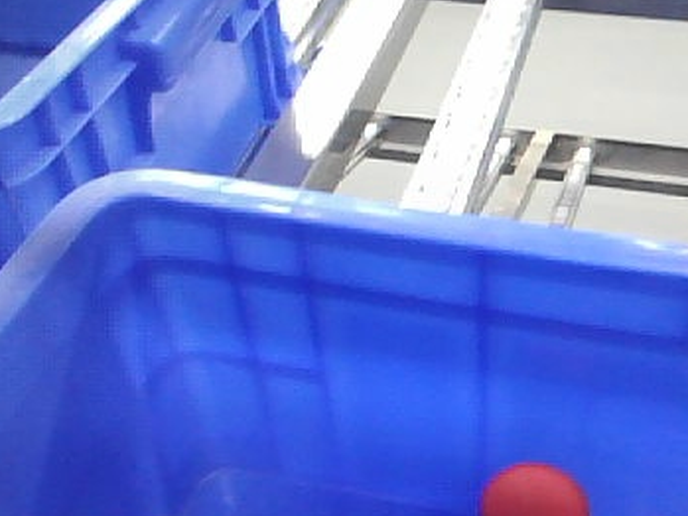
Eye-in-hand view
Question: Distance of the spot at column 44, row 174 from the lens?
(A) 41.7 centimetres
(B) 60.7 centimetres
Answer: A

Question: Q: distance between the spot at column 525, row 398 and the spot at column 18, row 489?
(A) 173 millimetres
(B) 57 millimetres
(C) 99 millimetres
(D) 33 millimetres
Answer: A

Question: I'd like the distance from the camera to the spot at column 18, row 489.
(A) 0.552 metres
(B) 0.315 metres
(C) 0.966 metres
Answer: B

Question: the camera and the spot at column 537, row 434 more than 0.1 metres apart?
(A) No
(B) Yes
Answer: B

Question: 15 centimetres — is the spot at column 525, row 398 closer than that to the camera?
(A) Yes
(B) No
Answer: B

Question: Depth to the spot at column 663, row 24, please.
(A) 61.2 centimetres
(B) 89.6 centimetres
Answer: B

